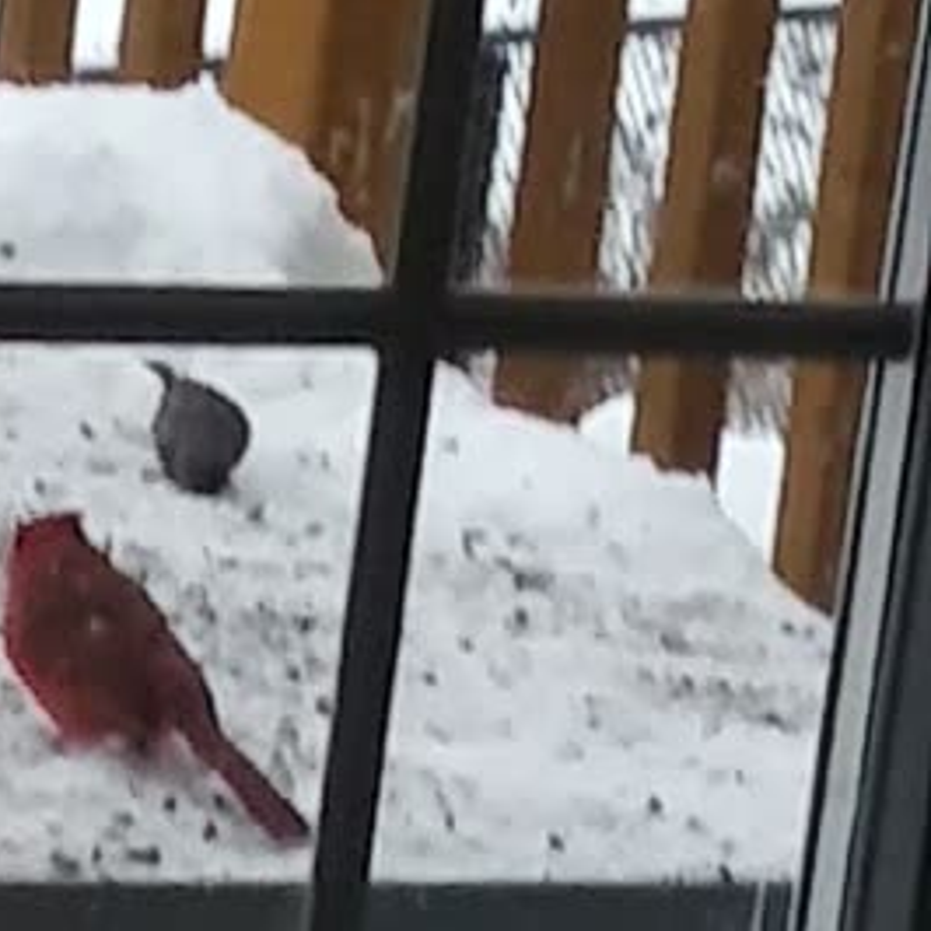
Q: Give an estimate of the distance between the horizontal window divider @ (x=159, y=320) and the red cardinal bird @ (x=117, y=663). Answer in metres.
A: Around 0.17 m
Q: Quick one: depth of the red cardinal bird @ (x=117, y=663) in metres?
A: Around 2.87 m
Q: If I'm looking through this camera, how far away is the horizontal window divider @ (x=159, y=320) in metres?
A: Around 2.83 m
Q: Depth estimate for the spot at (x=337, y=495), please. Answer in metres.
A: Around 2.87 m
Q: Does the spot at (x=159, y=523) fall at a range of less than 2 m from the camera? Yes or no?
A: No
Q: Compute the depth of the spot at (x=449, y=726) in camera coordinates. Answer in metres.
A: Around 2.91 m
